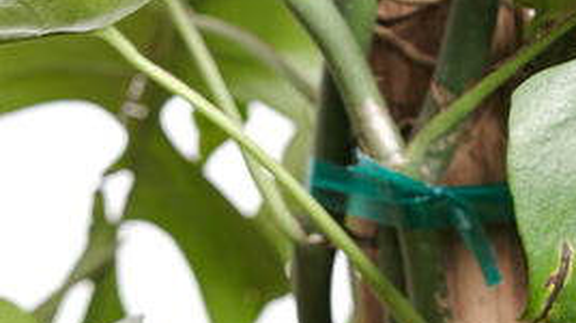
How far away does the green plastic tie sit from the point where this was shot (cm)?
Approximately 73 centimeters.

